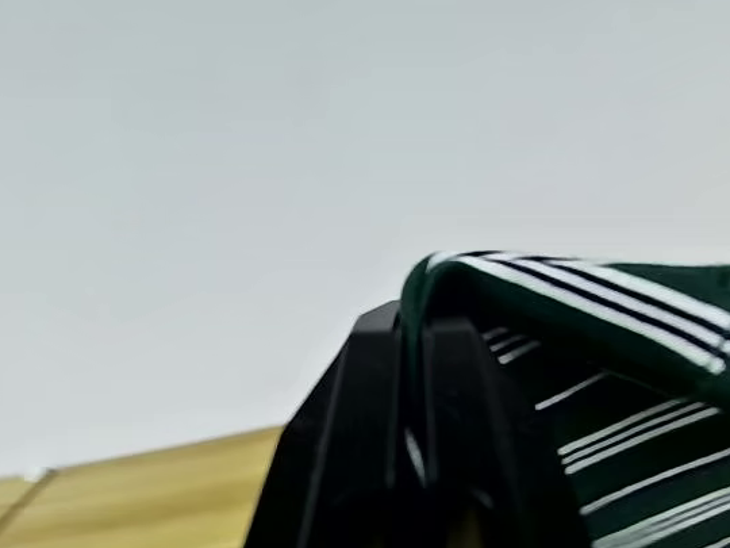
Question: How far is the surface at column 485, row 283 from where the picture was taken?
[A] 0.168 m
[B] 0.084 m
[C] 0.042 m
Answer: [B]

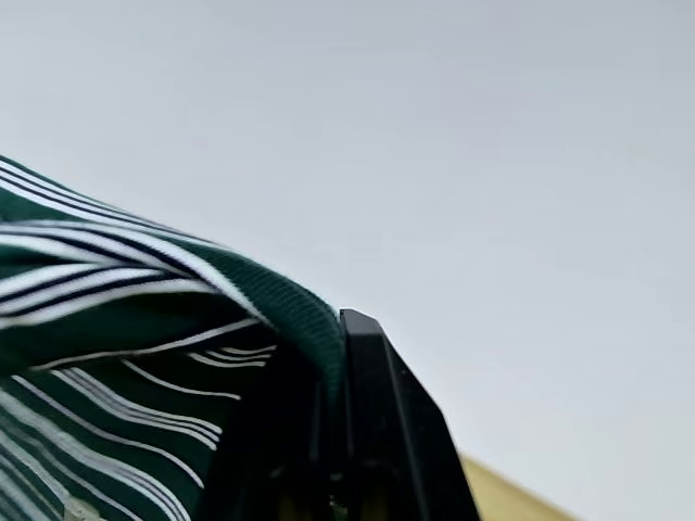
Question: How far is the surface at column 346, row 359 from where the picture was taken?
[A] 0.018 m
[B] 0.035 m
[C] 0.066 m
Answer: [C]

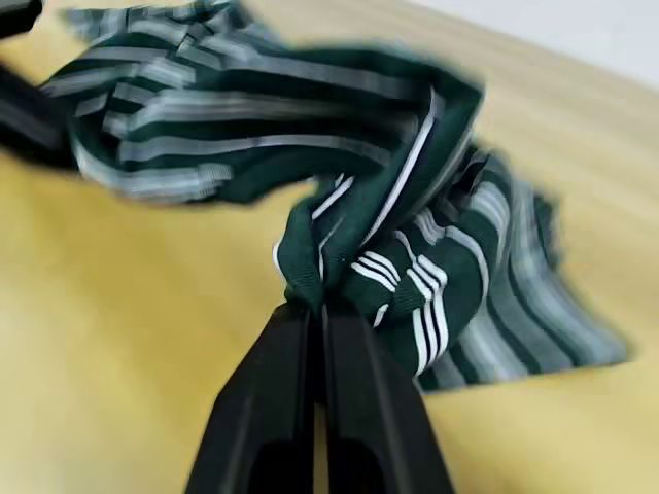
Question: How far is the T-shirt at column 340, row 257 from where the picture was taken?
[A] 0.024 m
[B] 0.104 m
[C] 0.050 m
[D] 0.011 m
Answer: [B]

